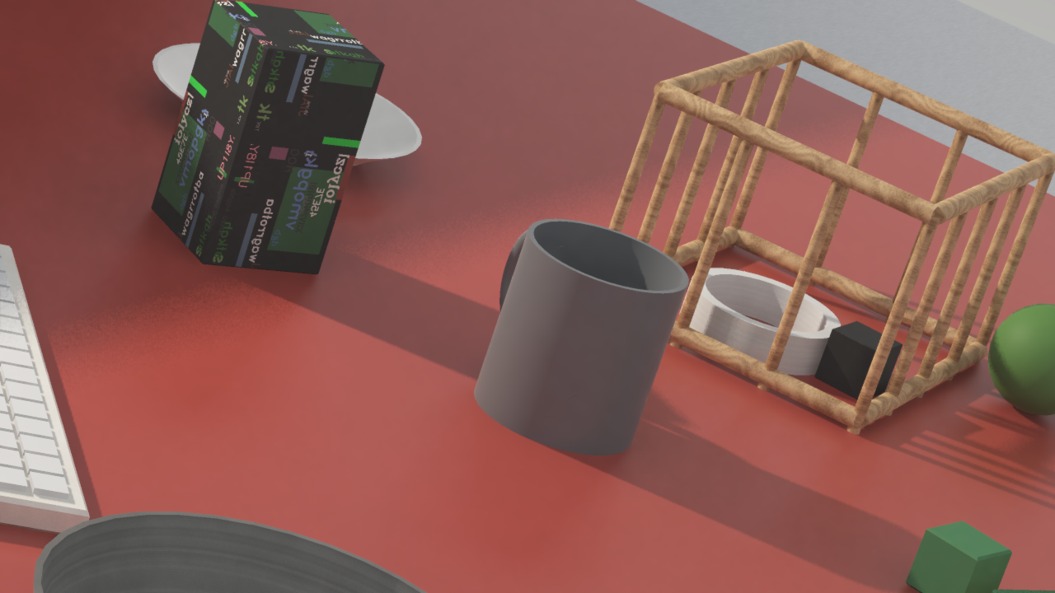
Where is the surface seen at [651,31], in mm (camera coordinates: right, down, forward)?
(92, -197, 2713)

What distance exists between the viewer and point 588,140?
2411mm

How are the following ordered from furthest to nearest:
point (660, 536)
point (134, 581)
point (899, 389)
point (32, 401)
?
point (899, 389) > point (660, 536) > point (32, 401) > point (134, 581)

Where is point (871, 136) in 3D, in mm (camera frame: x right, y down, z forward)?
(249, -116, 2637)

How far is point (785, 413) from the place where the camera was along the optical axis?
2.051 m

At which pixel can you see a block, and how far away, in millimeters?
(958, 561), 1851 millimeters

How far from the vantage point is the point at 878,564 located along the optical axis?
1.886 m

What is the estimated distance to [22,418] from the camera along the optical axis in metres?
1.679

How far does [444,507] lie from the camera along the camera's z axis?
5.838ft

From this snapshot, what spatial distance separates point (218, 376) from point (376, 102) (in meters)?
0.464

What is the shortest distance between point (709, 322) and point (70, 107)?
0.397 metres

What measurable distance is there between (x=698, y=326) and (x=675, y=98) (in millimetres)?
141

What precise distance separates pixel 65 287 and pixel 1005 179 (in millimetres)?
563

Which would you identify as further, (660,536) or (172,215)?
(172,215)

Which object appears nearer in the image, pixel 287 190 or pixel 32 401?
pixel 32 401

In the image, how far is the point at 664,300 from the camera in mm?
1880

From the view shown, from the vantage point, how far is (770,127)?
7.441 ft

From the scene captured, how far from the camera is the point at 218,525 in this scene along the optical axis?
1.525m
